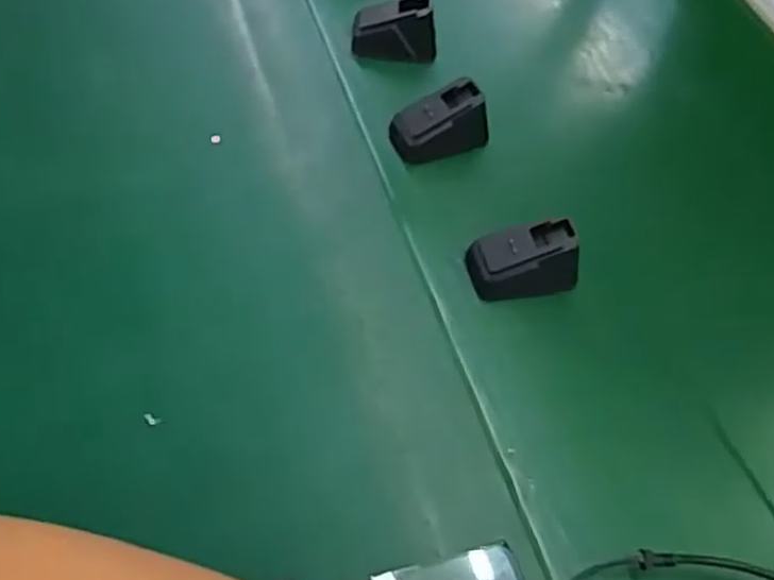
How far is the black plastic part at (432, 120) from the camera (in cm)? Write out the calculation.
Opposite edges: (391, 144), (484, 96)
Actual size ~ 7.6 cm
Apparent size = sqrt((484 - 391)**2 + (144 - 96)**2) = 105 px
Focal length ~ 730 px
Distance from the camera = focal length * actual size / apparent size = 730 * 7.6 / 105 = 52.8 cm
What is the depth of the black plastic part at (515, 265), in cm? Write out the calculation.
Opposite edges: (466, 271), (579, 251)
Actual size ~ 7.3 cm
Apparent size = sqrt((579 - 466)**2 + (271 - 251)**2) = 115 px
Distance from the camera = focal length * actual size / apparent size = 730 * 7.3 / 115 = 46.3 cm
